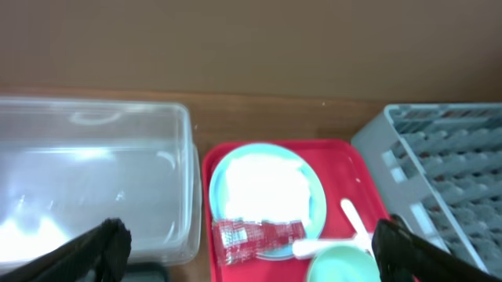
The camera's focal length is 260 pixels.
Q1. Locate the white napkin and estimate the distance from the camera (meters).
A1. (x=260, y=186), 0.419 m

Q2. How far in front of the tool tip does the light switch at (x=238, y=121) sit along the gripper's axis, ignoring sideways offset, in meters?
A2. Light switch not visible.

